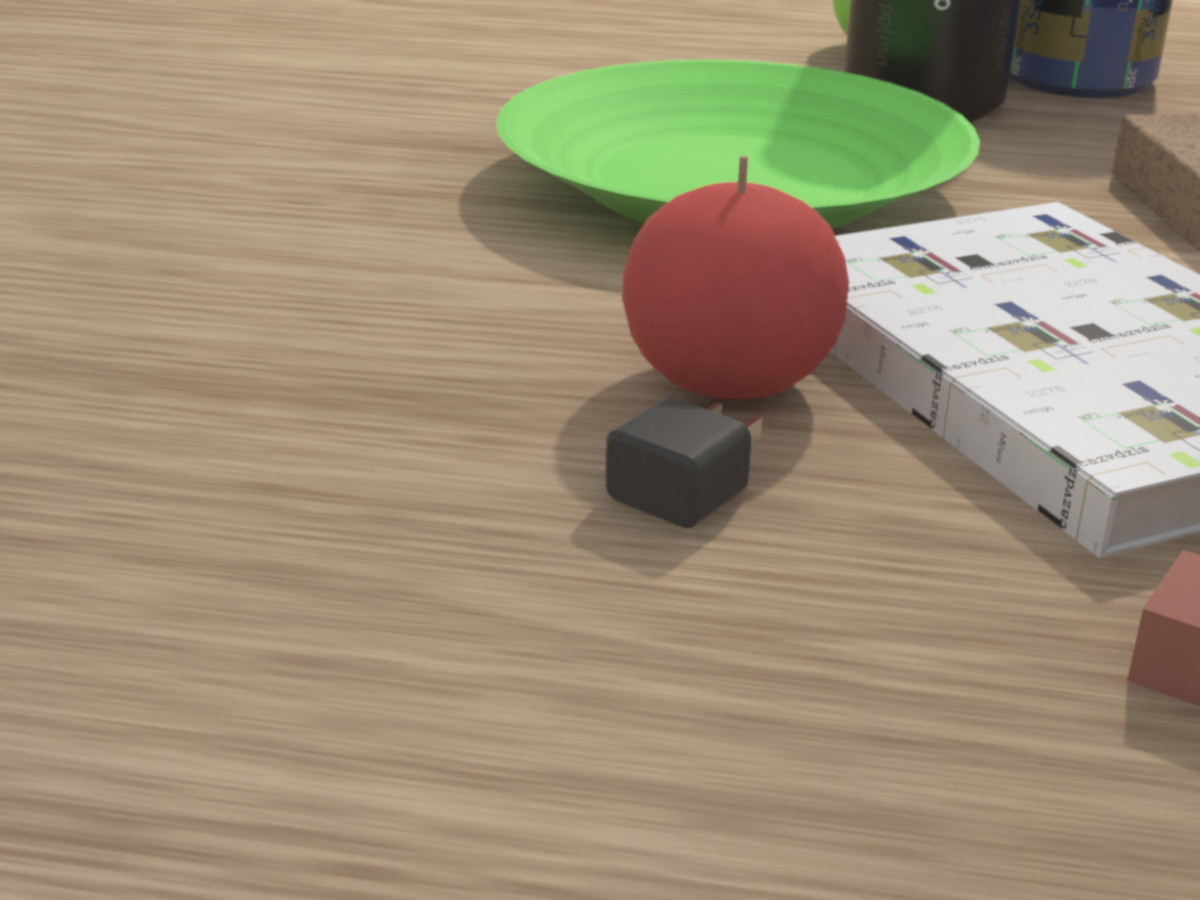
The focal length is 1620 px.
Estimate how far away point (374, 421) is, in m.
0.453
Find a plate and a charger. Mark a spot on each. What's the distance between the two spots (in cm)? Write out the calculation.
Plate: at (731, 117), depth ≈ 68.0 cm
Charger: at (679, 460), depth ≈ 39.7 cm
Difference in the image plane ≈ 14.7 cm
Depth difference = 68.0 − 39.7 = 28.3 cm
Straight-line distance = √(difference in the image plane² + depth difference²) = √(14.7² + 28.3²) = 31.9 cm
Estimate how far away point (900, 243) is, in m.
0.530
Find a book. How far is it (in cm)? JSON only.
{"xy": [1041, 362], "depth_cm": 45.2}
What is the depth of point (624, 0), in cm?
89.3
